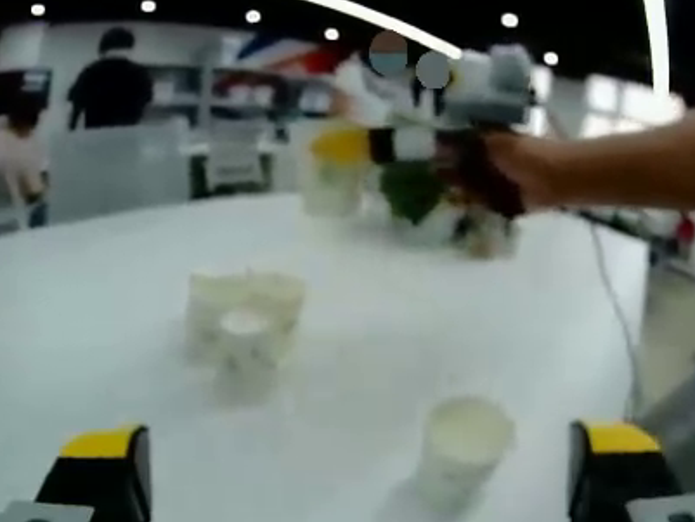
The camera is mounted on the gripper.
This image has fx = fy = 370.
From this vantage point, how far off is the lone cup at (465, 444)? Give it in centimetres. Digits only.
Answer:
22.9
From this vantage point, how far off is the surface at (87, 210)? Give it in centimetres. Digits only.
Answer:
88.9
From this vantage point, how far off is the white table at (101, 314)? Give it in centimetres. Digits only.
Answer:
45.8
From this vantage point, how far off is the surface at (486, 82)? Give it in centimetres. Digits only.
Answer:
26.7
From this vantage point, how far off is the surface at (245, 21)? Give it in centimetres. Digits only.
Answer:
473.9
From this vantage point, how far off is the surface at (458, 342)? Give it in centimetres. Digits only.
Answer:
50.7
